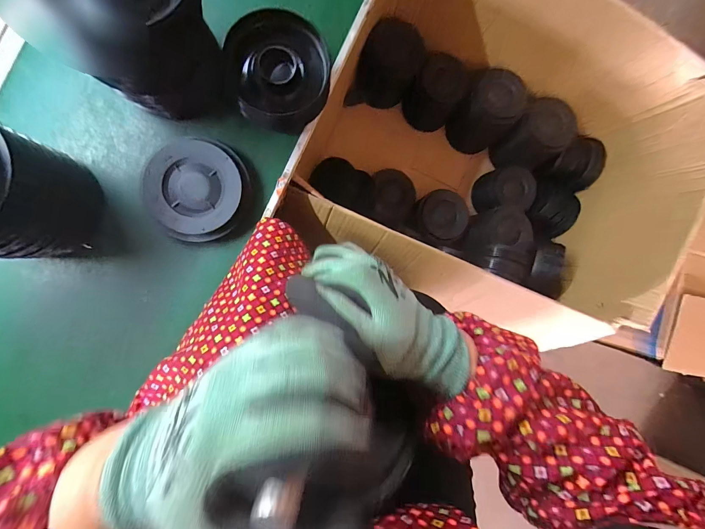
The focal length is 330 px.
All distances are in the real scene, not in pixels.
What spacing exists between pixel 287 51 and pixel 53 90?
281 mm

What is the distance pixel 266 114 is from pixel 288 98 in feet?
0.112

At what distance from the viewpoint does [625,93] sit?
2.236ft

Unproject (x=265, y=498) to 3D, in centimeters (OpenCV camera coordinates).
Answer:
(-3.5, 9.5, 13.3)

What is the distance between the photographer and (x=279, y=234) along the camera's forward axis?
373 mm

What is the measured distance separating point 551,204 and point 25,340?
0.981 m

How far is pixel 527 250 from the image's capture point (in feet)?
2.184

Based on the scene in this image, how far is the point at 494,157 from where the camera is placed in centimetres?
82.1

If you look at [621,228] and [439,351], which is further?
[621,228]

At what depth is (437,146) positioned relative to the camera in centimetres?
86.3

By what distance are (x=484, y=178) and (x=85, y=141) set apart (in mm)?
805

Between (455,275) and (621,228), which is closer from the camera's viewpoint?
(455,275)

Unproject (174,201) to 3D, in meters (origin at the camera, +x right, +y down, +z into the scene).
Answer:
(-0.209, -0.074, 0.386)

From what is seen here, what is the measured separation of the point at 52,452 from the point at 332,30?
53.3 centimetres

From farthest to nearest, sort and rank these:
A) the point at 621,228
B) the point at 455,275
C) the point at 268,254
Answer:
the point at 621,228
the point at 455,275
the point at 268,254

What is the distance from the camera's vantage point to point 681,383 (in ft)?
4.746

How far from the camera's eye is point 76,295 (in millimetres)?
393

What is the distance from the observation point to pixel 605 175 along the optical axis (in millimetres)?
762

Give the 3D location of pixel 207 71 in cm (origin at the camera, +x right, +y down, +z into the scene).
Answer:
(-16.5, -21.9, 37.4)

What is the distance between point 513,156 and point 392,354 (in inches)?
28.66

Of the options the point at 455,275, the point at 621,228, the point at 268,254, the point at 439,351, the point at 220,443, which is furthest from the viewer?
the point at 621,228

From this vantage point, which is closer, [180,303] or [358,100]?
[180,303]

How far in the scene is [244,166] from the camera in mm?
403
